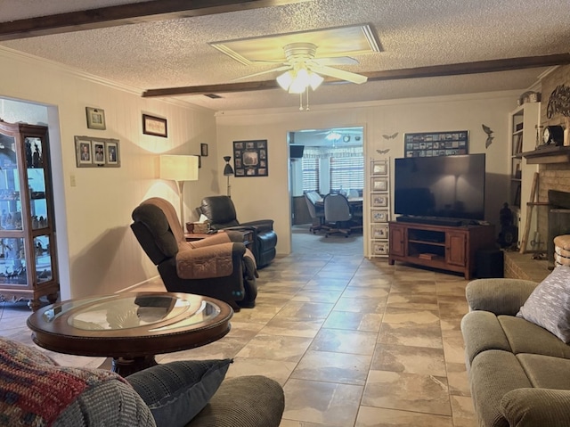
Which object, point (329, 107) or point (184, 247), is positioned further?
point (329, 107)

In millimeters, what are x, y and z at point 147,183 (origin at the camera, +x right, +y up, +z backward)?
(-1592, 350, -5160)

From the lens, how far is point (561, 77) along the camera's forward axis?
13.4 ft

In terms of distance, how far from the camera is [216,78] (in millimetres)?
4480

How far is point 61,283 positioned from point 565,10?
4.43 meters

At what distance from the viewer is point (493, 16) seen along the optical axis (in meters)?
2.84

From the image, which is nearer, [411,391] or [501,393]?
[501,393]

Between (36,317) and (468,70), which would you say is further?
(468,70)

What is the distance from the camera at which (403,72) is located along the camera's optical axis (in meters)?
4.16

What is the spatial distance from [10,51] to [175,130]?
2540 mm

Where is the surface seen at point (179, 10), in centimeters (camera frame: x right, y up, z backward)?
(-58, 111, -244)

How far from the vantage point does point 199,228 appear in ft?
17.4

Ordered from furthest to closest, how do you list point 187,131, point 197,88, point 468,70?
1. point 187,131
2. point 197,88
3. point 468,70

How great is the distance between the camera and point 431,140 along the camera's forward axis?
5.98m

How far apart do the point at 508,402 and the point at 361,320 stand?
2.39 meters

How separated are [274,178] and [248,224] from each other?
1.12m

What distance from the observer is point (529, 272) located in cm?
390

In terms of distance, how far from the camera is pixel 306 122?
259 inches

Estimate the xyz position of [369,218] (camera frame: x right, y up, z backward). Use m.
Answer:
(1.20, -0.08, -6.38)

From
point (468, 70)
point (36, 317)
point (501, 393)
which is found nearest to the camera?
point (501, 393)

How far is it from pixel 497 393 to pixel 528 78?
4.24 meters

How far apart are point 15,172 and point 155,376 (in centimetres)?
383

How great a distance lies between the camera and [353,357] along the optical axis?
2.98m
